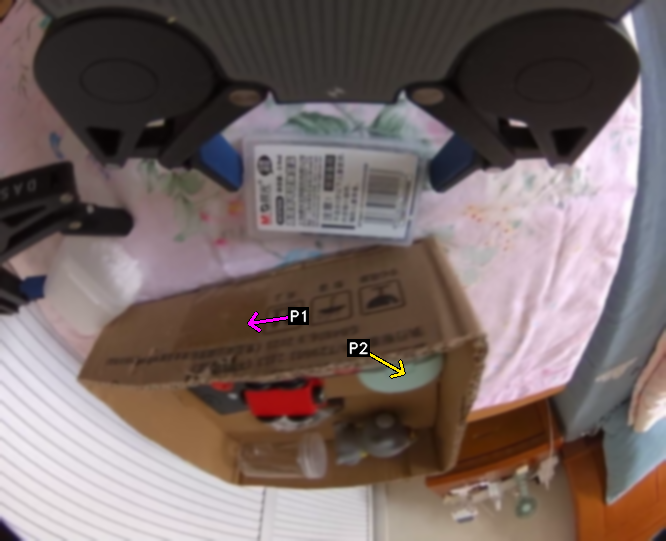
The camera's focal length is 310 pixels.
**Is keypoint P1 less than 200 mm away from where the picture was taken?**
yes

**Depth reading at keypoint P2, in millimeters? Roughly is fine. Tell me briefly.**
Keypoint P2 appears at a camera distance of 186 mm.

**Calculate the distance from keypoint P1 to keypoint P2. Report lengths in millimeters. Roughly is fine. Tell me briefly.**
Straight-line distance, keypoint P1 to keypoint P2: 102 mm.

